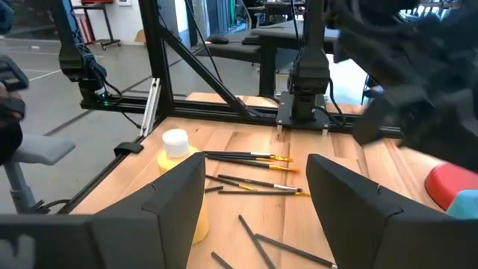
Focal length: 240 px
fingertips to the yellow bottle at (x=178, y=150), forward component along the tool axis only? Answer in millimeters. Approximately 145 mm
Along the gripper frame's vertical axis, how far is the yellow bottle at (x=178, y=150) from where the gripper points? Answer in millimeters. 52 mm down
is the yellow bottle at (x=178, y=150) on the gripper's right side No
